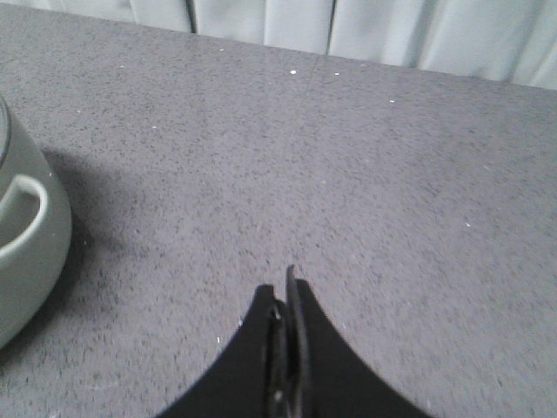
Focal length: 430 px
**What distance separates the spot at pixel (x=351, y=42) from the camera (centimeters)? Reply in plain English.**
That's 58.0 cm.

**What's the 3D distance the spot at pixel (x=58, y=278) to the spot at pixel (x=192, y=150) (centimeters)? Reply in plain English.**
Close to 18.6 cm.

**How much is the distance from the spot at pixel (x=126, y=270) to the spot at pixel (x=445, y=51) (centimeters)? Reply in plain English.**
Close to 46.5 cm.

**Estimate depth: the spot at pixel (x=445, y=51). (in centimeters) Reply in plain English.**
Maybe 55.6 cm.

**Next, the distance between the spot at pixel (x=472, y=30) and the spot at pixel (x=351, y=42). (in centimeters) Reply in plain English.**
About 14.8 cm, straight-line.

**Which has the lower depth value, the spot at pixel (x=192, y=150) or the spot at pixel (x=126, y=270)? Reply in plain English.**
the spot at pixel (x=126, y=270)

